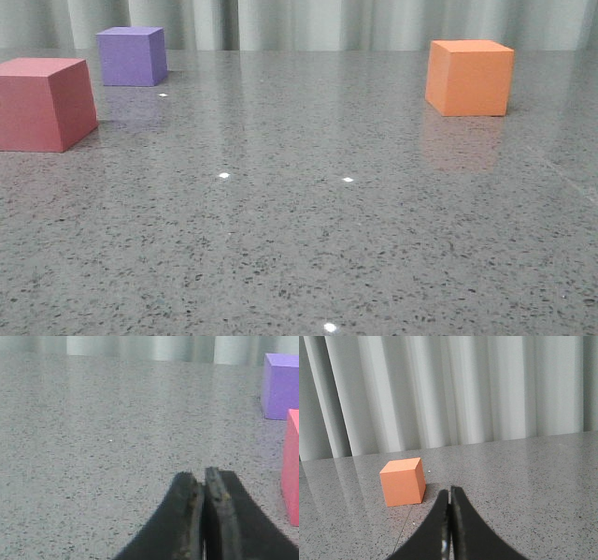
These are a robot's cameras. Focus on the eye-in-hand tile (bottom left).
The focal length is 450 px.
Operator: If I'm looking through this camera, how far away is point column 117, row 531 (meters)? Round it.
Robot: 0.29 m.
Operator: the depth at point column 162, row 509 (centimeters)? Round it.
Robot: 10 cm.
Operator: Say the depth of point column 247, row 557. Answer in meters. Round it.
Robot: 0.08 m.
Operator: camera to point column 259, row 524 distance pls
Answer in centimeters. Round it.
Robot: 9 cm.
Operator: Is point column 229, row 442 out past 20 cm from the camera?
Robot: Yes.
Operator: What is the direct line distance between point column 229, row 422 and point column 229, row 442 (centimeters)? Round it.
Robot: 5 cm.
